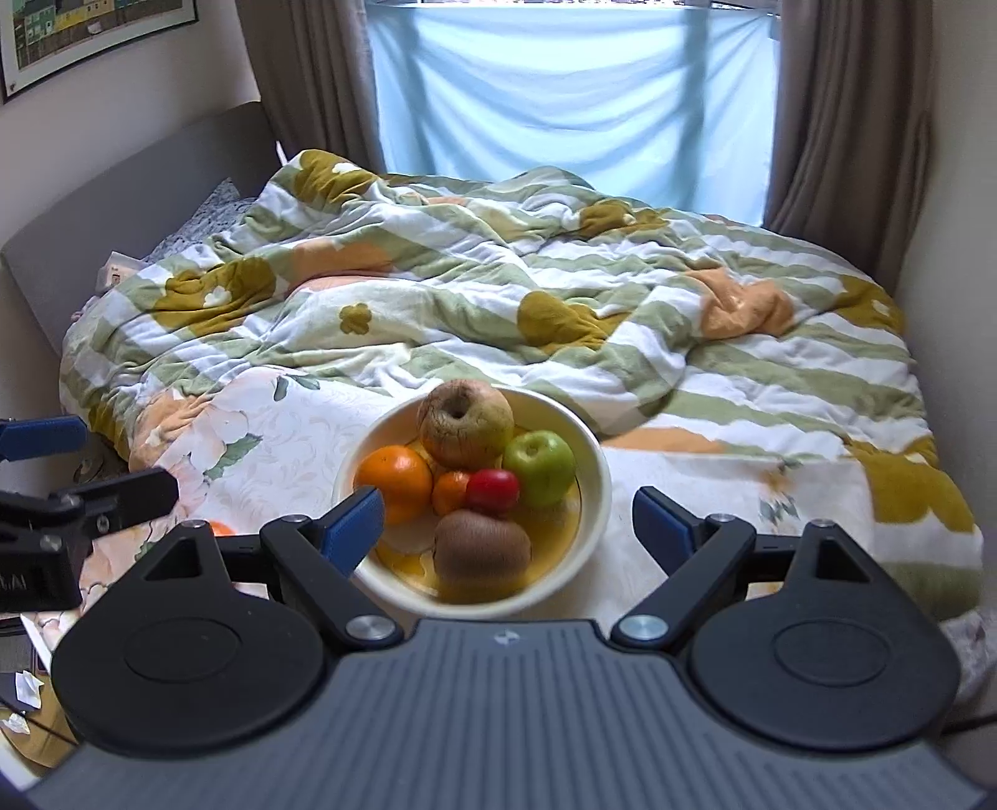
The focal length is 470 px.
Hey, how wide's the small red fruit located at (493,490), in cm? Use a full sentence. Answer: The real-world width of the small red fruit located at (493,490) is close to 3.4cm.
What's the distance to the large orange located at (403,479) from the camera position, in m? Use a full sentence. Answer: Along the camera's viewing axis, the large orange located at (403,479) is 0.308m out.
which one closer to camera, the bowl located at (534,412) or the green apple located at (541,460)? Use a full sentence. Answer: Measured from the camera, the closer of the bowl located at (534,412) and the green apple located at (541,460) is the green apple.
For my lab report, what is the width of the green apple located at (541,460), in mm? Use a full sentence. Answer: The physical width of the green apple located at (541,460) comes out to 42mm.
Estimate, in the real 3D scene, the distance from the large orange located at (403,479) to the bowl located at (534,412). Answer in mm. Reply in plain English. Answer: Straight-line distance, the large orange located at (403,479) to the bowl located at (534,412): 125mm.
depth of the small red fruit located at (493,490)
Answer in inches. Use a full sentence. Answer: Looking through the camera, the small red fruit located at (493,490) is about 11.5in away.
